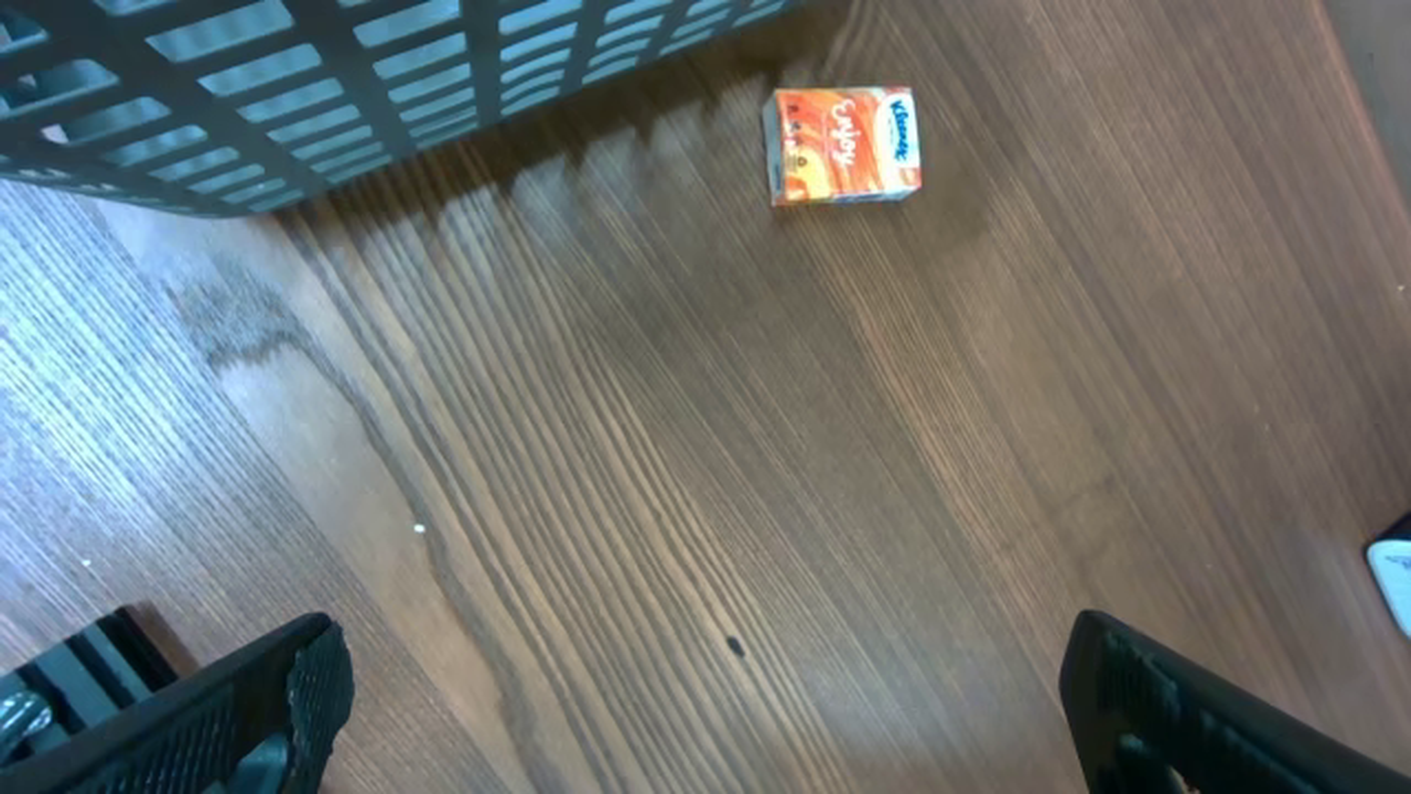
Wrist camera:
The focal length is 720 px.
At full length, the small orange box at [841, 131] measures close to 7.7 cm.
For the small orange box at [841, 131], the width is 5.3 cm.
